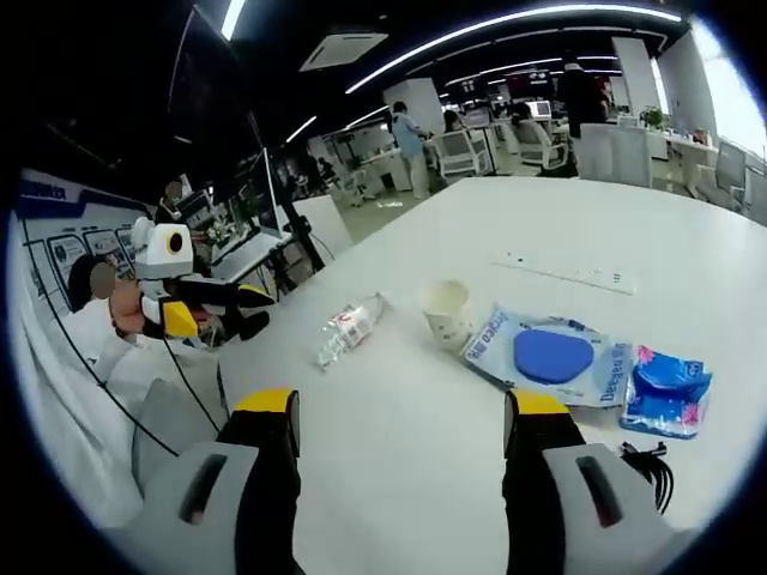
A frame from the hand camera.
1. Is the width of the small white cup small enough for fingers that open to 5 inches? True or false?
true
2. Is the bottle wider than 5 inches in width? True or false?
false
3. The location of the small white cup seen at (446, 300): how do I move the bottle seen at (350, 326) there, using the camera's left/right, up/down and forward/back? (in inches)
5.5 right / 1.8 up / 1.9 back
